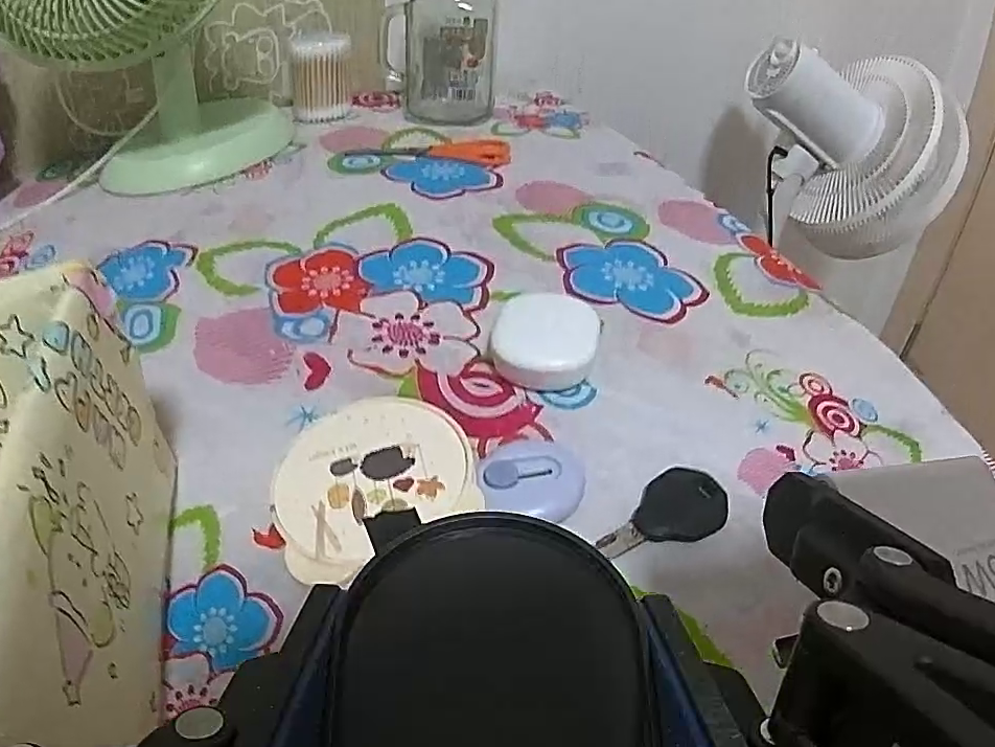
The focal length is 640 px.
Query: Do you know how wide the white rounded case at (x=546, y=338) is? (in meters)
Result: Probably around 0.047 meters.
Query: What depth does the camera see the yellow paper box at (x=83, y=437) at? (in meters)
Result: The depth is 0.144 meters.
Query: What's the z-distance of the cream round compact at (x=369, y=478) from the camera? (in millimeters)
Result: About 220 millimeters.
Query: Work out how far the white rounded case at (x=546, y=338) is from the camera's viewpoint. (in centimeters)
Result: Estimated at 27.2 centimeters.
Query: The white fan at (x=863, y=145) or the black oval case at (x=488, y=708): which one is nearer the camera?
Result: The black oval case, it seems.
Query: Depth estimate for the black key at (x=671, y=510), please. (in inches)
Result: Maybe 9.0 inches.
